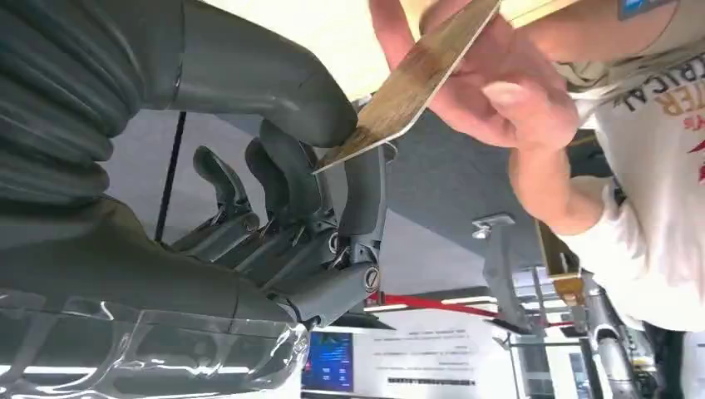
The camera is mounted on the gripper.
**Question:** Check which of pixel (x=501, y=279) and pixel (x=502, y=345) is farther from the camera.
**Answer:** Pixel (x=502, y=345)

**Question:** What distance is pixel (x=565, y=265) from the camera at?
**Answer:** Roughly 2.06 metres

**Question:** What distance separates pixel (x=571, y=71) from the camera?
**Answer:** Roughly 0.69 metres

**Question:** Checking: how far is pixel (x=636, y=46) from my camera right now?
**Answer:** Roughly 0.52 metres

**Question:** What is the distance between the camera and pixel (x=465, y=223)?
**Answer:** Roughly 3.36 metres

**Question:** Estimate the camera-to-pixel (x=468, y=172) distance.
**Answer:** Roughly 2.47 metres

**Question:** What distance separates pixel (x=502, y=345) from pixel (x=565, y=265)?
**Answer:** Roughly 3.63 metres

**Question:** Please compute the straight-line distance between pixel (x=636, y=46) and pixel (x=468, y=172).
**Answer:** Roughly 1.99 metres

